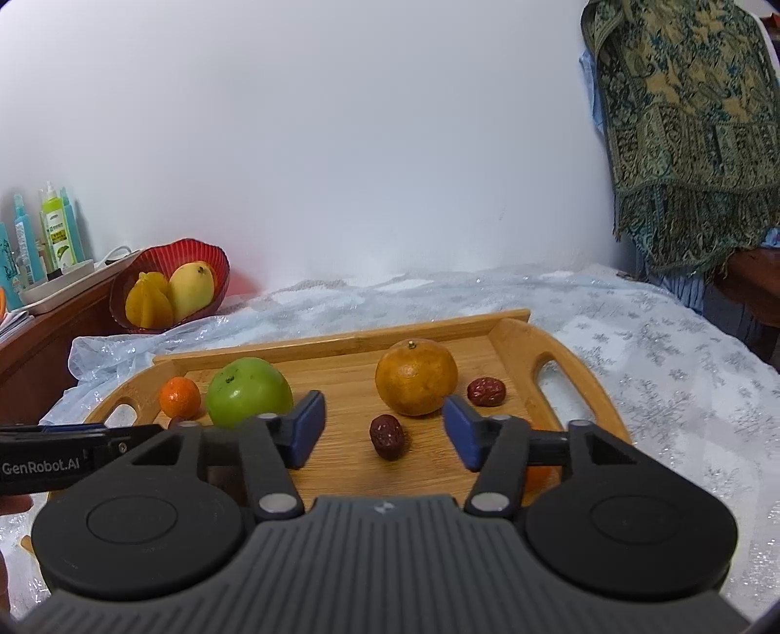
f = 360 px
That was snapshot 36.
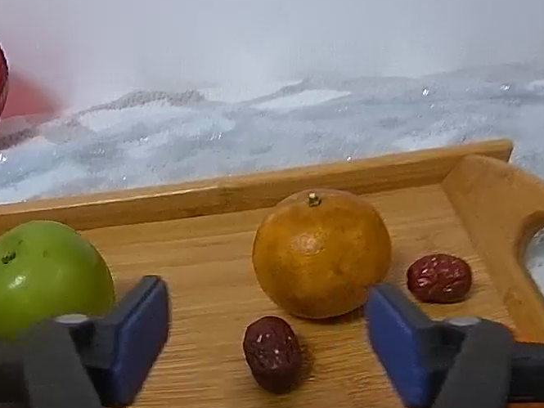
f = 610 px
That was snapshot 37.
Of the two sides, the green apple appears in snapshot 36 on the left.
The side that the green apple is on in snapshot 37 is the left.
